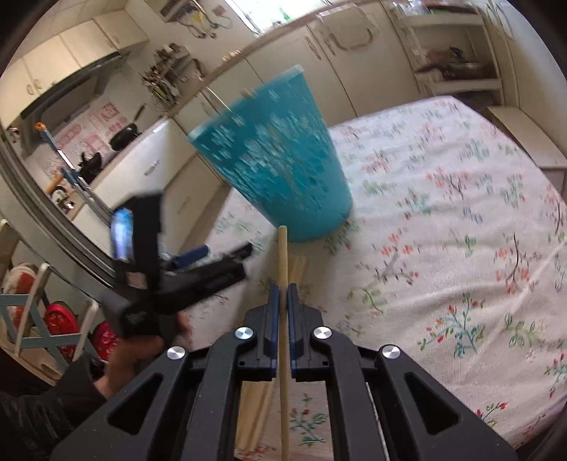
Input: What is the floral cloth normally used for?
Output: Covering a table
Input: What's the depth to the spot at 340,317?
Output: roughly 16.4 cm
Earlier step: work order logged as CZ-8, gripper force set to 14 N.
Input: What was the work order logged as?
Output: The work order was logged as CZ-8.
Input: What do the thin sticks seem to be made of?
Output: Wood or bamboo
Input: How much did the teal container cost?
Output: I can't tell the teal container's price from the photo.
